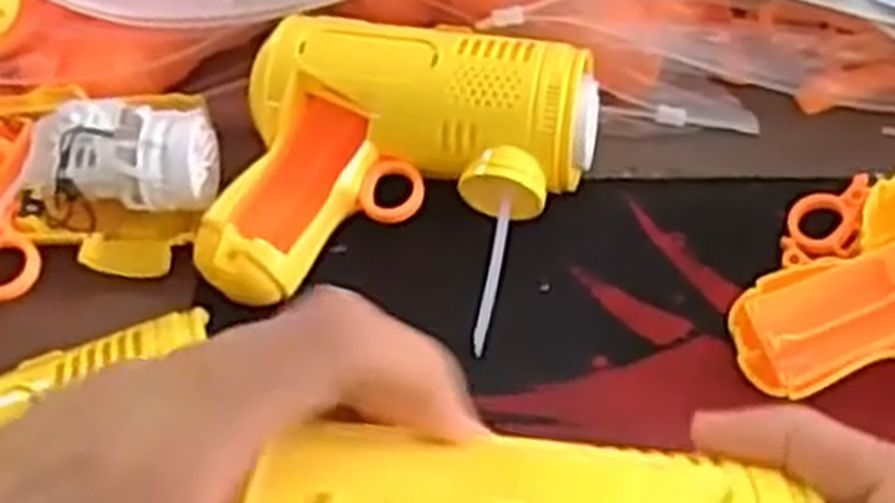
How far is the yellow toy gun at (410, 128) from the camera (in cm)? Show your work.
Endpoints: (220, 192), (575, 190)
Real span ≈ 13.2 cm
Apparent span = √((575 − 220)² + (192 − 190)²) = 355 px
Focal length ≈ 1170 px
Distance = focal length × real span / apparent span = 1170 × 13.2 / 355 = 43.5 cm
